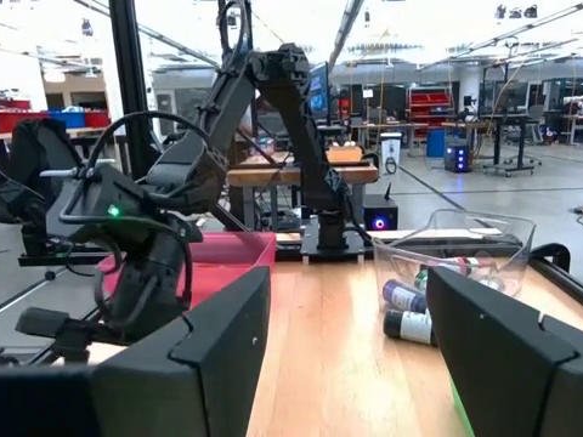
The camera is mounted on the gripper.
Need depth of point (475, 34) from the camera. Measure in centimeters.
about 506.2 centimetres
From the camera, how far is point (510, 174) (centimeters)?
about 558.4 centimetres
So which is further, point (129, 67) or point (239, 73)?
point (129, 67)
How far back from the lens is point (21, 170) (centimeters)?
about 264.7 centimetres
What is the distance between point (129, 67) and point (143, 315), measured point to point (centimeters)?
about 51.9 centimetres
